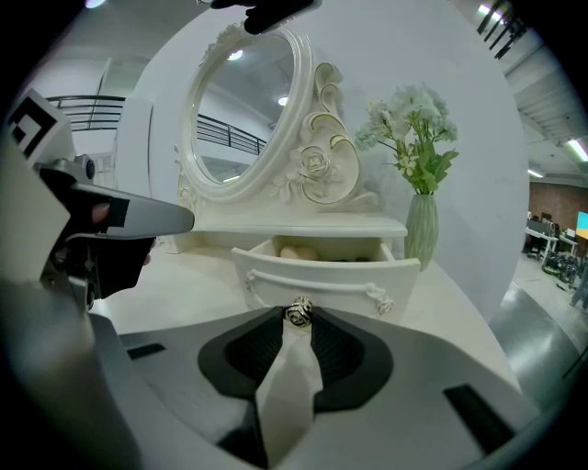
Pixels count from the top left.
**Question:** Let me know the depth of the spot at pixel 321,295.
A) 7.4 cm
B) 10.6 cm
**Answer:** B

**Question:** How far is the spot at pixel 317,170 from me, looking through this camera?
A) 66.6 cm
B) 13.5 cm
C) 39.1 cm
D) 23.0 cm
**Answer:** D

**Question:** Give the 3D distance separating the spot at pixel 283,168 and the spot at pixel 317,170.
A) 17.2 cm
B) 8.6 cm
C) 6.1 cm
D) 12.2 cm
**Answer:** B

